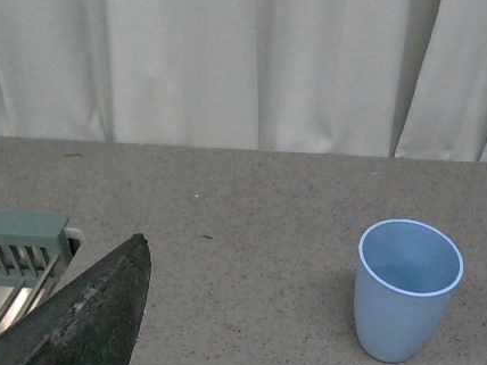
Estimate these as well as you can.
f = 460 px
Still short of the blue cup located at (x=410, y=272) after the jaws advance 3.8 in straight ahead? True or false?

True

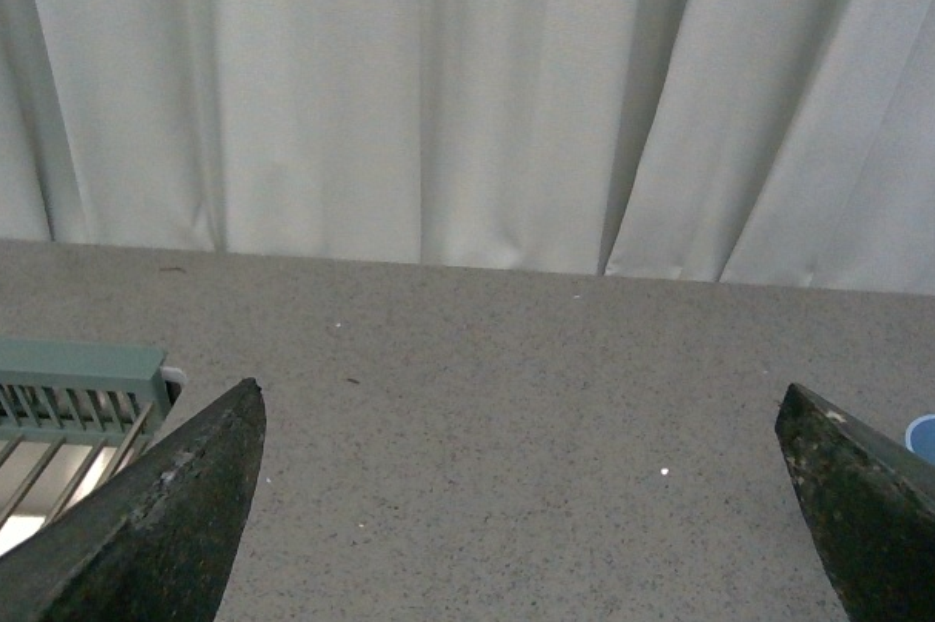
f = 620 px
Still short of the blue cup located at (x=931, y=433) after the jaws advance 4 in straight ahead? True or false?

True

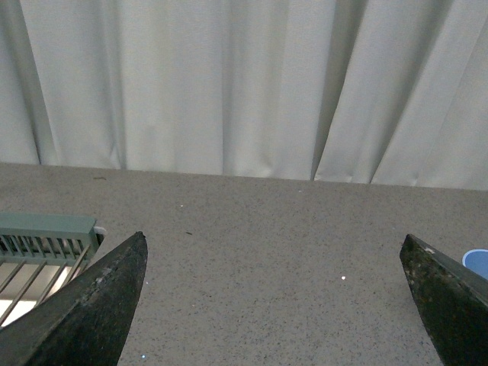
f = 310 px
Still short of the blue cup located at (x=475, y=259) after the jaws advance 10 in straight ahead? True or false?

False

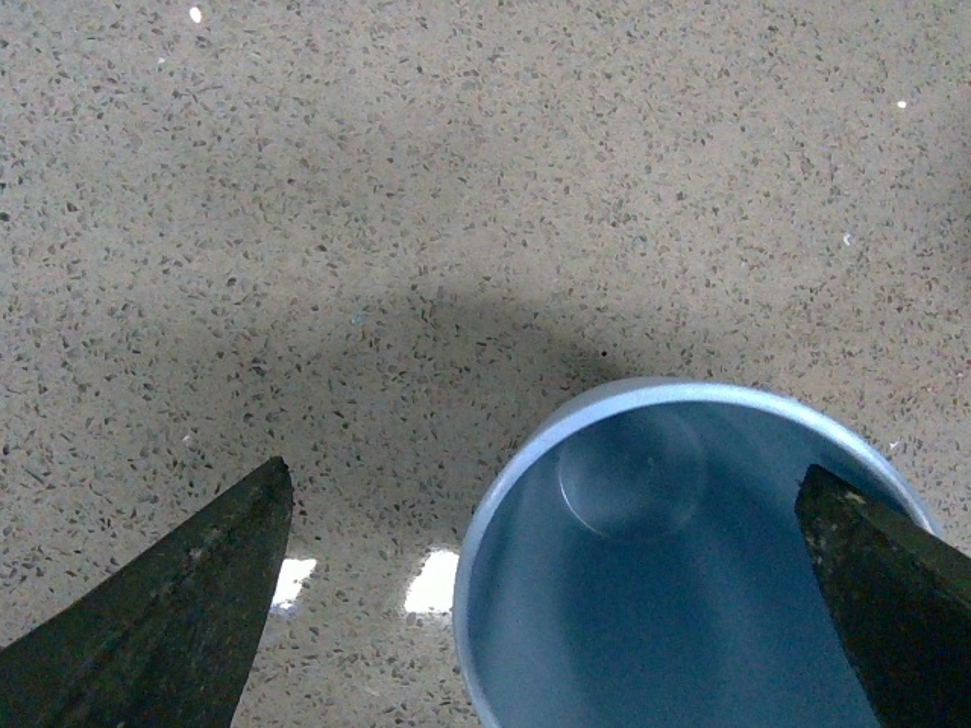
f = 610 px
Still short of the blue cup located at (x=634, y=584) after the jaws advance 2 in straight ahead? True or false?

False

